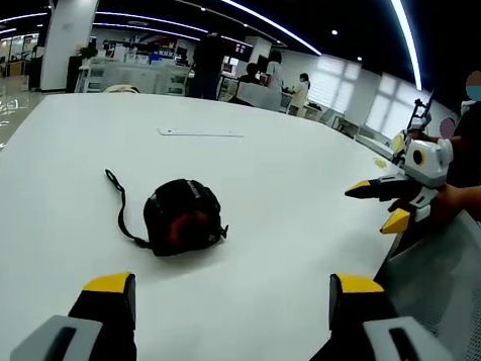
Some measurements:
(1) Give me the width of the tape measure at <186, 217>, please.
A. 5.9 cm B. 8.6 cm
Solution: B. 8.6 cm
